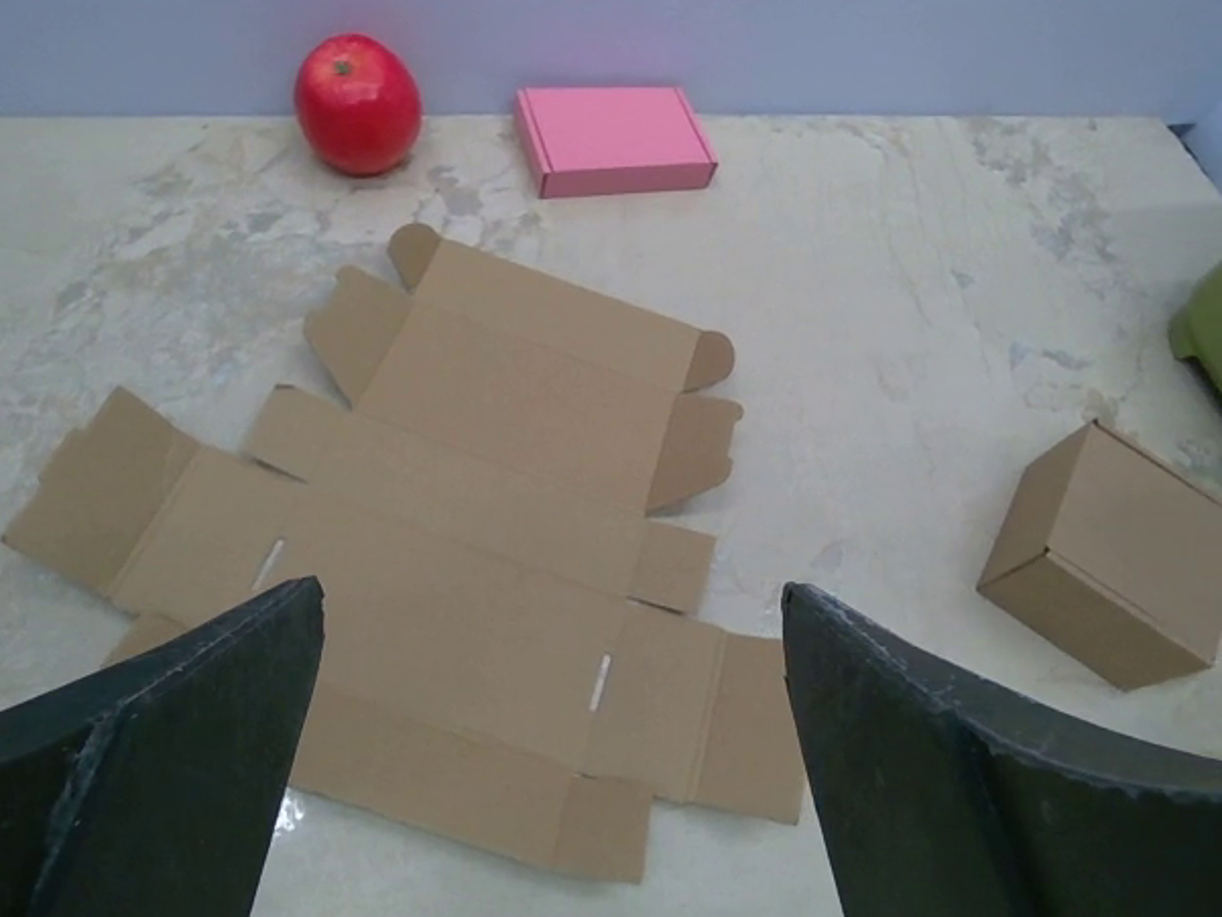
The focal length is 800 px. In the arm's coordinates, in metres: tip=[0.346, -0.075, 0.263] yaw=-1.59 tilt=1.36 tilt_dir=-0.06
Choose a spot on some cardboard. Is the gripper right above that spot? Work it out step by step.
Cardboard: pixel (509, 708)
Going straight down, the gripper lands at: (473, 785)
Offset right in the image ≈ 0.015 m
Offset up in the image ≈ 0.035 m
Image right, in the arm's axes = (cos(yaw), sin(yaw)) = (cos(-1.59), sin(-1.59)) = (-0.019, -1.000)
Image up, in the arm's axes = (-sin(yaw), cos(yaw)) = (1.000, -0.019)
Move = offset right × image right + offset up × image up = 0.015 × (-0.019, -1.000) + 0.035 × (1.000, -0.019) = (0.035, -0.016) m
New position = tip + move = (0.346, -0.075) + (0.035, -0.016) = (0.381, -0.091) m
Distance to move = √(0.035² + (-0.016)²) = 0.038 m
Lined up (within 0.02 m)? 0.038 ≥ 0.02, so no
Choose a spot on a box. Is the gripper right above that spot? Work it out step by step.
Box: pixel (1111, 560)
Going straight down, the gripper lands at: (473, 785)
Offset right in the image ≈ 0.329 m
Offset up in the image ≈ 0.111 m
Image right, in the arm's axes = (cos(yaw), sin(yaw)) = (cos(-1.59), sin(-1.59)) = (-0.019, -1.000)
Image up, in the arm's axes = (-sin(yaw), cos(yaw)) = (1.000, -0.019)
Move = offset right × image right + offset up × image up = 0.329 × (-0.019, -1.000) + 0.111 × (1.000, -0.019) = (0.105, -0.331) m
New position = tip + move = (0.346, -0.075) + (0.105, -0.331) = (0.451, -0.406) m
Distance to move = √(0.105² + (-0.331)²) = 0.347 m
Lined up (within 0.02 m)? 0.347 ≥ 0.02, so no
